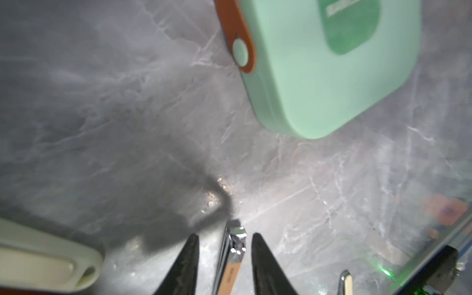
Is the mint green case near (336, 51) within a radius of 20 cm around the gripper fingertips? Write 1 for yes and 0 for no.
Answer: 1
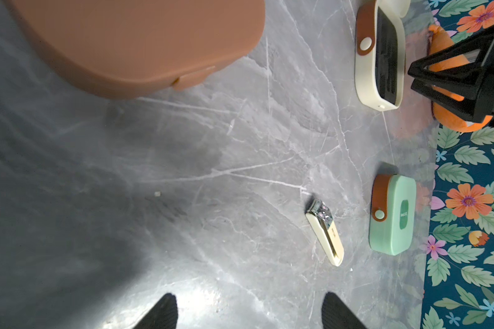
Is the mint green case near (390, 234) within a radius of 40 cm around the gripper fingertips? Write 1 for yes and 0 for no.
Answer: 1
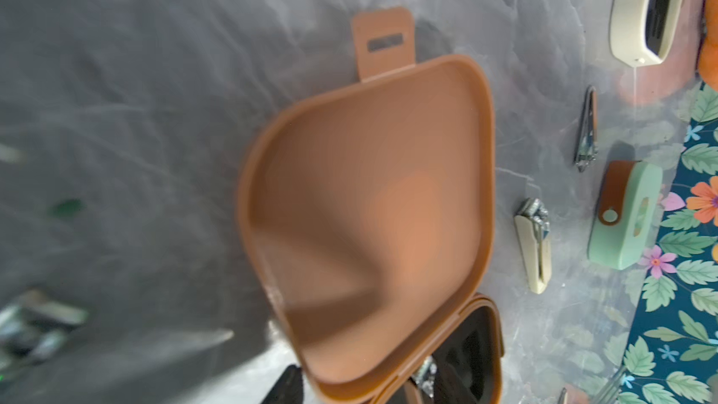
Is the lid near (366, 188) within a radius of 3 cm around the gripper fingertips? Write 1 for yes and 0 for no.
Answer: 0
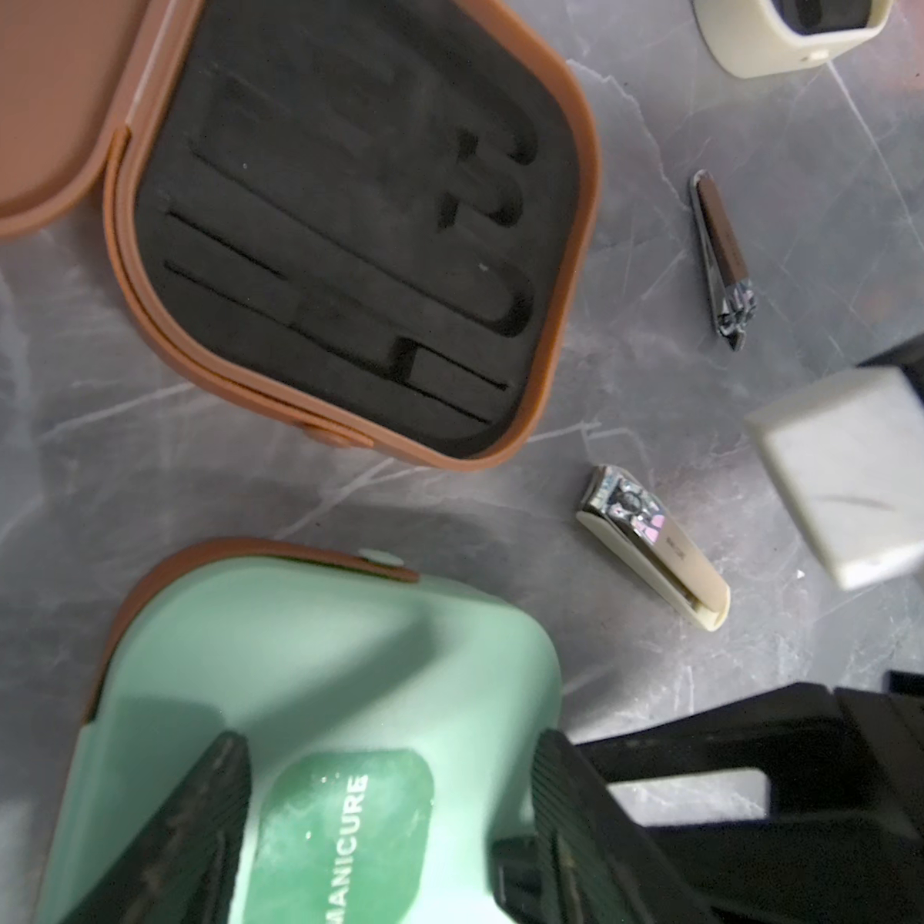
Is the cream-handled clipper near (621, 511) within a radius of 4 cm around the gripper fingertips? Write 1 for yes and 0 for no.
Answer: 0
